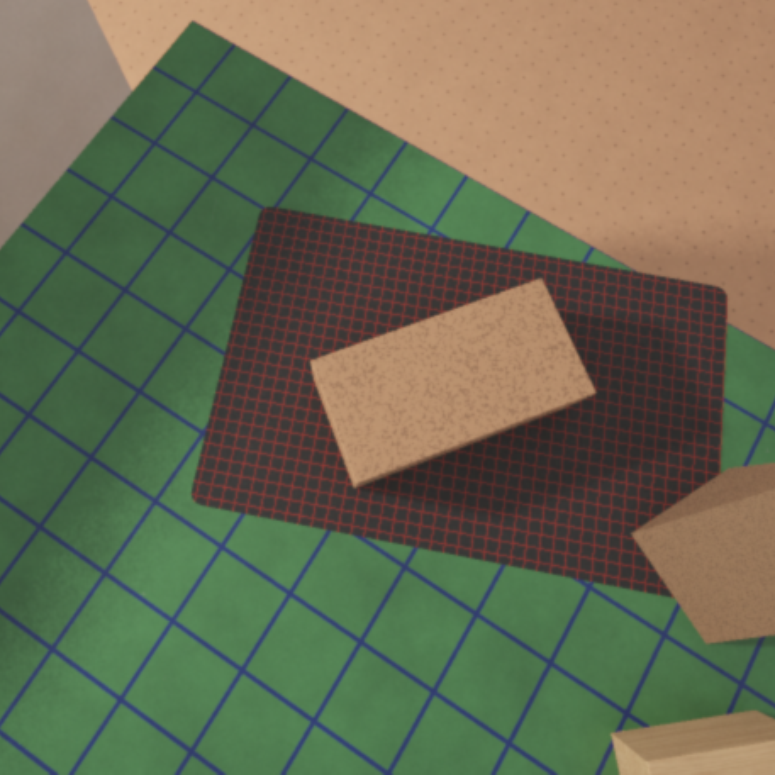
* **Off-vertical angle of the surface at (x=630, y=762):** 0°
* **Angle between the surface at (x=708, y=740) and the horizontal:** 90°
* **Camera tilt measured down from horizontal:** 78°
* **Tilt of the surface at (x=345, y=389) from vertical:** 90°
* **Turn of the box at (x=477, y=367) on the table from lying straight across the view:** 21°
